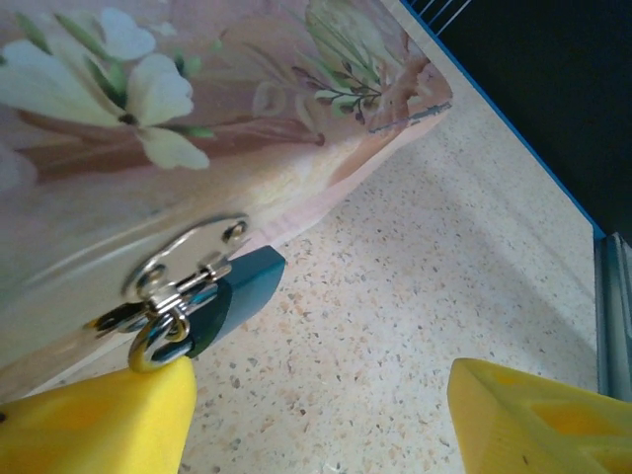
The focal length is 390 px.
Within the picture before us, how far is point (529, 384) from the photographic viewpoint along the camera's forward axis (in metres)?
0.074

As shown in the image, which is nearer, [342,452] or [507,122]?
[342,452]

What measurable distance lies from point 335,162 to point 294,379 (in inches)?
3.73

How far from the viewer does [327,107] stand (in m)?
0.080

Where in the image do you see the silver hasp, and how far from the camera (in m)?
(189,260), 0.063 m

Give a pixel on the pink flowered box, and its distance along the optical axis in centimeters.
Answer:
(197, 118), 6.2 centimeters

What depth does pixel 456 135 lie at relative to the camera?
36.1 cm

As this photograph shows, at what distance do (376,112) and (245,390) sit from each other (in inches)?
3.88

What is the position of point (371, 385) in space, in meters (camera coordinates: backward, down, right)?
(-0.161, 0.063, 0.023)

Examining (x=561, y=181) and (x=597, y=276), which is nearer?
(x=597, y=276)

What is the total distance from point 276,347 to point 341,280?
0.050 meters

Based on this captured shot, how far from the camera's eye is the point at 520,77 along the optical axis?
506mm

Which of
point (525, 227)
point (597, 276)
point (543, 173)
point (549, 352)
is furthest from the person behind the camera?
point (543, 173)

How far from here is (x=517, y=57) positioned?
1.634ft

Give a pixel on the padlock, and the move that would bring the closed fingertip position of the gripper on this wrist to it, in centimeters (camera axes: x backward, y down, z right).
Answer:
[236,293], offset (0.7, -2.1, -1.9)

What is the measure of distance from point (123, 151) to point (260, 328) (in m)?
0.103

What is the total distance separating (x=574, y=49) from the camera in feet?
1.523

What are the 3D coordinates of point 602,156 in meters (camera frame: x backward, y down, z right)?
(-0.495, -0.104, 0.374)

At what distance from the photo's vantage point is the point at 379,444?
14.9 cm

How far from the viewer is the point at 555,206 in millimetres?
432
